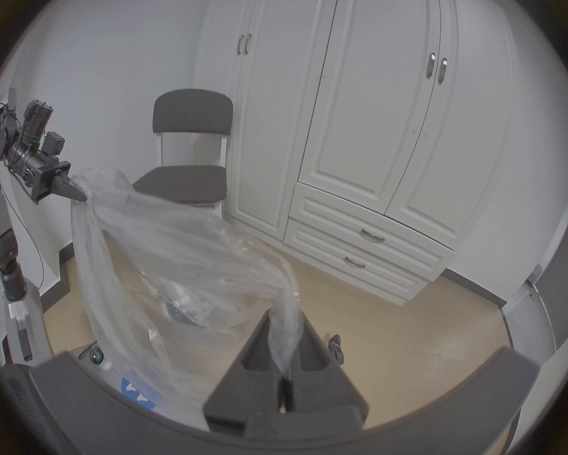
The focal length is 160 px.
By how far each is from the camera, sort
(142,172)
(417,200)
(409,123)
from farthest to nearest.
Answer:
1. (142,172)
2. (417,200)
3. (409,123)

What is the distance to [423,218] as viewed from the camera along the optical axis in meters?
0.513

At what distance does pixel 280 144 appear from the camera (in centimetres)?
65.6

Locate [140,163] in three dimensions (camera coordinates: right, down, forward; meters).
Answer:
(-0.961, -0.431, 0.789)

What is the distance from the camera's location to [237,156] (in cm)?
78.6

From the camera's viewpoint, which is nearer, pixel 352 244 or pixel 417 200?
pixel 417 200

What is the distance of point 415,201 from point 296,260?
2.207 feet

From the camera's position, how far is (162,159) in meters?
0.646

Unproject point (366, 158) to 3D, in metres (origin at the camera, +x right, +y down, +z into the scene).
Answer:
(0.310, -0.258, 0.527)

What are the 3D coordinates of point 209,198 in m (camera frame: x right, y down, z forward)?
(-0.237, -0.093, 0.475)

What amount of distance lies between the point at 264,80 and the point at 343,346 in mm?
1179

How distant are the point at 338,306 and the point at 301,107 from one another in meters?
0.903

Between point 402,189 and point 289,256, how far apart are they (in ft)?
2.203

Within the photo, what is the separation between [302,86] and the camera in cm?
49.4

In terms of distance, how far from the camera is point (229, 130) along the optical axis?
0.668m

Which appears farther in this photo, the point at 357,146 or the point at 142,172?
the point at 142,172

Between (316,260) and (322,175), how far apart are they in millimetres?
464

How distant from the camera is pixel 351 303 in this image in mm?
735

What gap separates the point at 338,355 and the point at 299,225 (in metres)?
0.589

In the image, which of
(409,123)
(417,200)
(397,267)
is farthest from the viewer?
(397,267)

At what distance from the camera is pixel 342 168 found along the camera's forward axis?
0.590m

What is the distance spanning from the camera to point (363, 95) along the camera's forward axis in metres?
0.422

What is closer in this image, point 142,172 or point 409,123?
point 409,123
